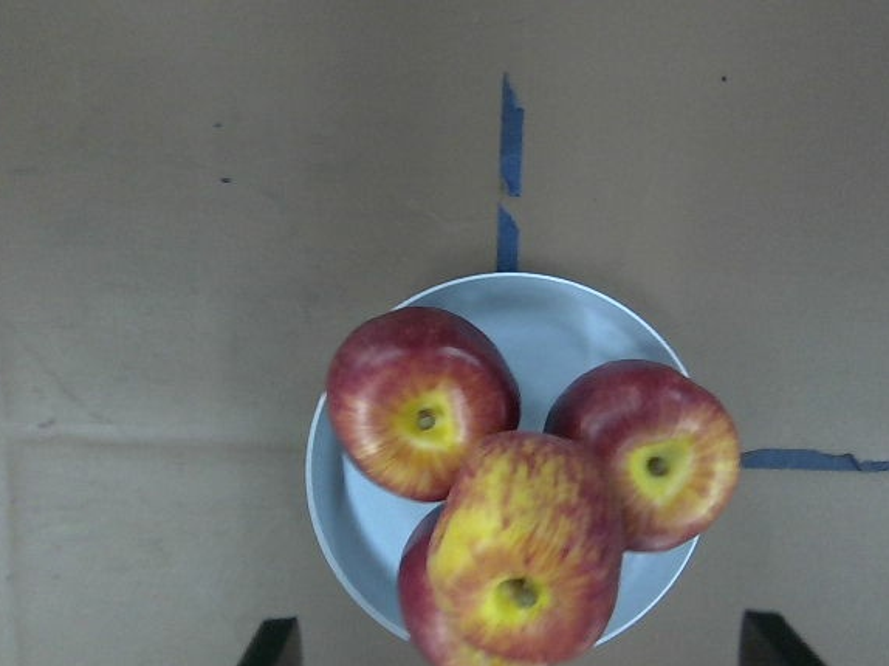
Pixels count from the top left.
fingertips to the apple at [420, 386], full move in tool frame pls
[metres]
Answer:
Shift 0.028 metres left, 0.042 metres up and 0.107 metres forward.
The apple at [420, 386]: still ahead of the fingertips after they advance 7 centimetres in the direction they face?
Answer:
yes
